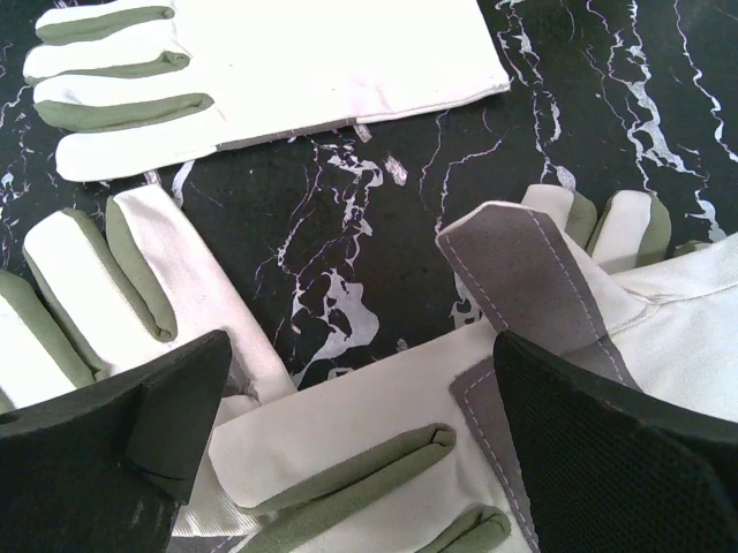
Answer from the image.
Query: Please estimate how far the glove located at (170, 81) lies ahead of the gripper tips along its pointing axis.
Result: It's 0.163 m.
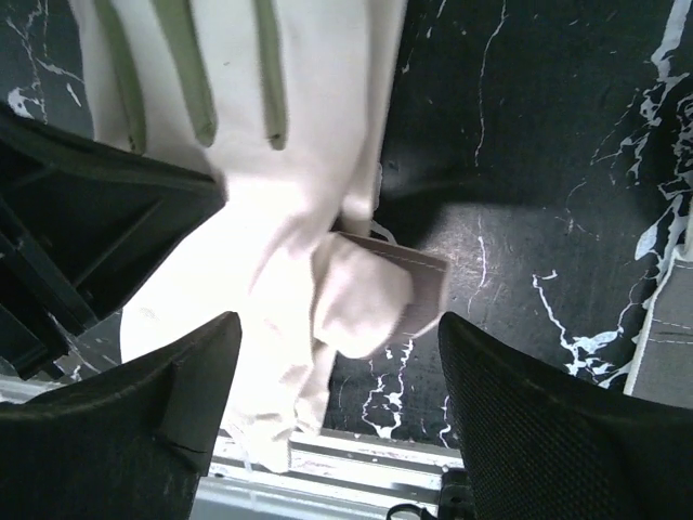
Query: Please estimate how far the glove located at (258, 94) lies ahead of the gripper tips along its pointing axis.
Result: It's 0.085 m.
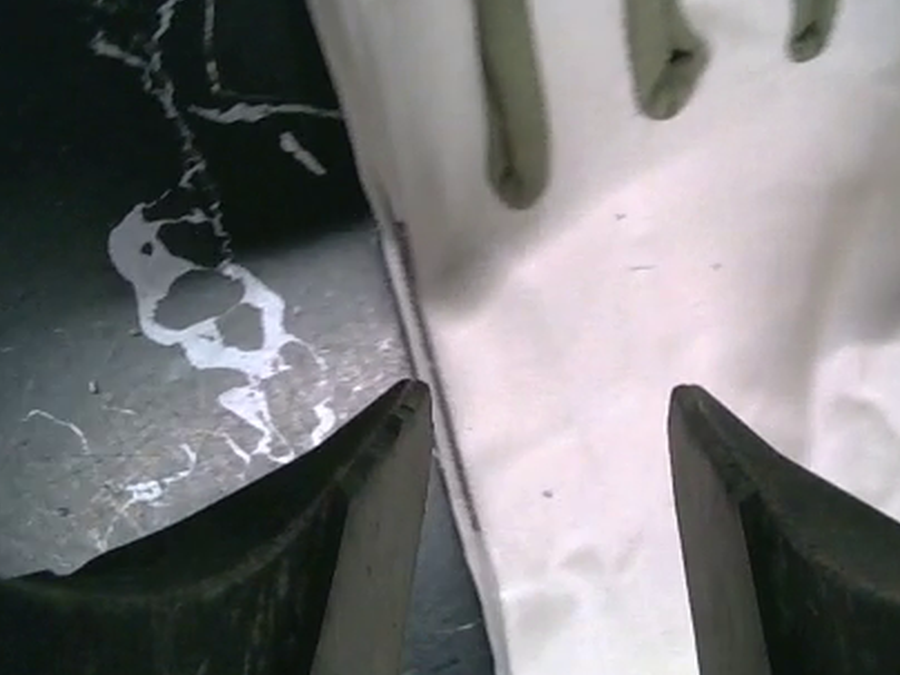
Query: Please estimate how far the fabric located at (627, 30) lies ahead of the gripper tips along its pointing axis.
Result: It's 0.066 m.
